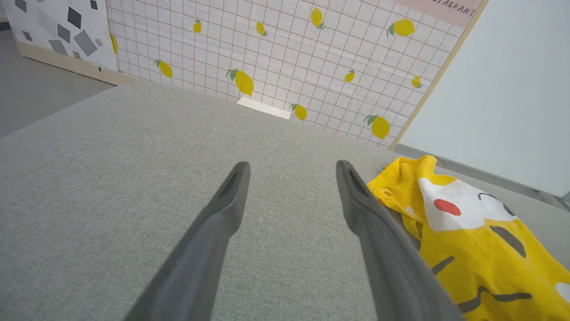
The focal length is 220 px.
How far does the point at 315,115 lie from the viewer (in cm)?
90.5

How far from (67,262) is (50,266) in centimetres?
1.0

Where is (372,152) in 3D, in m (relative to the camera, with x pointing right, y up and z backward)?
(0.155, -0.001, -0.384)

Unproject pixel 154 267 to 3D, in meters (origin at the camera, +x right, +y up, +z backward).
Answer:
(-0.096, -0.086, -0.157)

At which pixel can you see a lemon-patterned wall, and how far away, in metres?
[289,54], 0.785 metres

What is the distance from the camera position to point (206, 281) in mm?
63

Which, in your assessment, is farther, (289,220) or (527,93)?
(527,93)

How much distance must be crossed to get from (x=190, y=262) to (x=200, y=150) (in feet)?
0.727

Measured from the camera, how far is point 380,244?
64 millimetres

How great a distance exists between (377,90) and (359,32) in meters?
0.214

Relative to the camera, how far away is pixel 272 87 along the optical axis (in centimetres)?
86.7

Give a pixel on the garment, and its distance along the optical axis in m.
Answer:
[480, 249], 0.164 m

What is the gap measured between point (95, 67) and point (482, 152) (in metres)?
1.897

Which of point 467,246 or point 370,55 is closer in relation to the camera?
point 467,246

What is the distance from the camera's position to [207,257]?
0.066 m

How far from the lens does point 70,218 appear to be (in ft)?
0.557

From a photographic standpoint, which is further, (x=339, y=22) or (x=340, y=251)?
(x=339, y=22)

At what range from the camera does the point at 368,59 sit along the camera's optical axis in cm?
75.5

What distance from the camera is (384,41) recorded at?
71.6cm
